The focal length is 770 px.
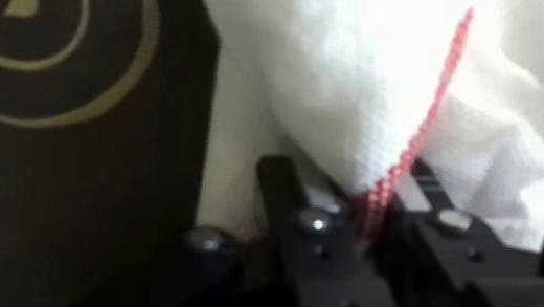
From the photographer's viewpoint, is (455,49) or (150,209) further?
(150,209)

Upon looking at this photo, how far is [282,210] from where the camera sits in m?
0.14

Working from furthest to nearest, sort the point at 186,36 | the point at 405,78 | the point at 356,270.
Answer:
1. the point at 186,36
2. the point at 405,78
3. the point at 356,270

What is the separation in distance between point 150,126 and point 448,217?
0.227ft

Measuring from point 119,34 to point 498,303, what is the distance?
9.5cm

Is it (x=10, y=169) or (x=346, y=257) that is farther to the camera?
(x=10, y=169)

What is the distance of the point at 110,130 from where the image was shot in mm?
171

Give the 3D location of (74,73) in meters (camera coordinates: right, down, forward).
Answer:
(-0.043, -0.017, 0.165)

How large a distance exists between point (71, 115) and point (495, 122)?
0.09 metres

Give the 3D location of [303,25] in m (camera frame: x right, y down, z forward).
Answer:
(0.006, -0.023, 0.141)

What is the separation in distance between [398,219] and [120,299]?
0.06m

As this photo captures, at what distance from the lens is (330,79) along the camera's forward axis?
0.466ft

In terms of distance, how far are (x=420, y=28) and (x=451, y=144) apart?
0.085 feet

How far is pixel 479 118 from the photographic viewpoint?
15.8 centimetres

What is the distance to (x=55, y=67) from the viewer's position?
16.4 cm

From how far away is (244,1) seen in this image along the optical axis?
0.481 feet

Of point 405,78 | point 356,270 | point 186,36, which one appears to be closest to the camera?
point 356,270

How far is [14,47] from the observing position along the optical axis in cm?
16.1

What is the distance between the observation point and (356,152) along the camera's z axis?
0.14 meters

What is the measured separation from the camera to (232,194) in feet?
0.56

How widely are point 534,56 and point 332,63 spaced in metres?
0.05

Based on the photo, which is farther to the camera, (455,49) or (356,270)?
(455,49)

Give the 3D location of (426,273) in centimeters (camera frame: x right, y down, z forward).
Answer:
(2.5, 2.0, 13.1)
